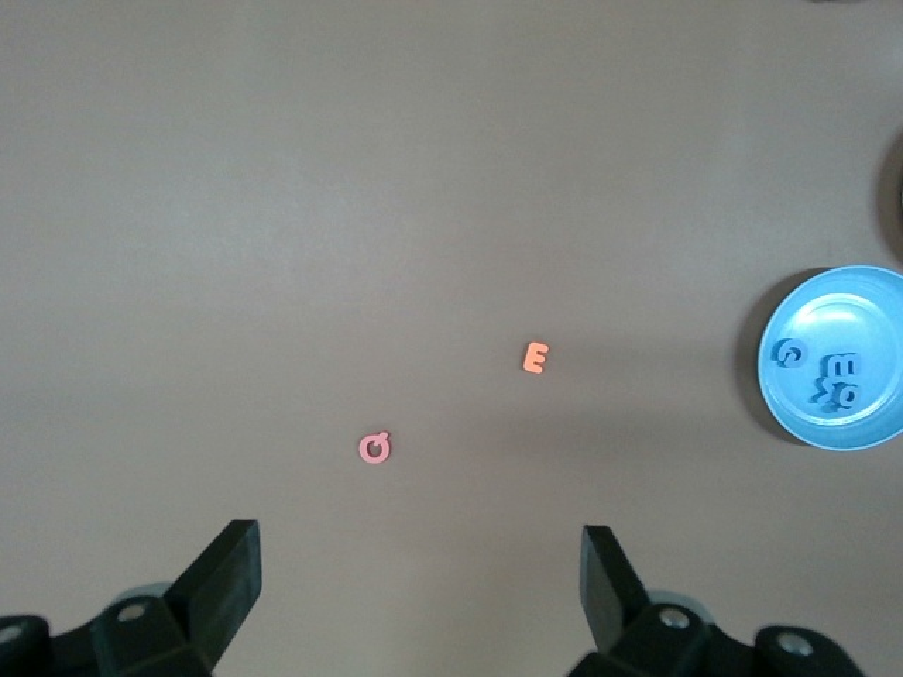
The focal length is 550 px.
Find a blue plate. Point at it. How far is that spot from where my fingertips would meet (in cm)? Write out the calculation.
Where the fingertips would meet: at (421, 551), depth ≈ 16.4 cm
Blue plate: at (833, 342), depth ≈ 59.2 cm
Forward = object depth - fingertip depth = 59.2 - 16.4 = 42.8 cm
Right of the fingertips ≈ 42.3 cm
Down from the fingertips ≈ -6.5 cm
Straight-line distance = sqrt(forward^2 + right^2 + down^2) = sqrt(42.8^2 + 42.3^2 + (-6.5)^2) = 60.5 cm
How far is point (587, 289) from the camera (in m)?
0.591
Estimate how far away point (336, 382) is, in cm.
60.1
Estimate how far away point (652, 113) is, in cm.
57.1
